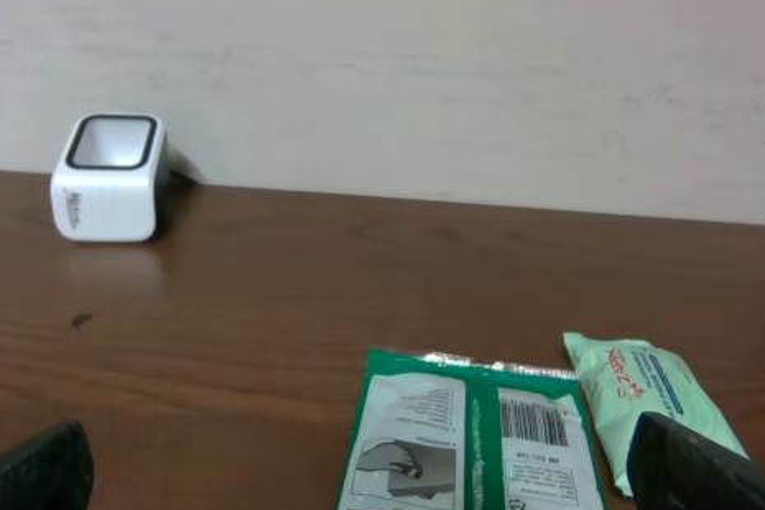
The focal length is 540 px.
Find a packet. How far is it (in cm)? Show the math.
Location: (471, 487)
Edge pixels: (347, 459), (593, 459)
Size in pixels = 593 - 347 = 246 px
Actual size ≈ 13.3 cm
Depth = focal length · actual size / size in pixels = 540 · 13.3 / 246 = 29.2 cm
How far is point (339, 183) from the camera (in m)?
0.62
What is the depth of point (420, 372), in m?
0.35
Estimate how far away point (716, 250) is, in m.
0.56
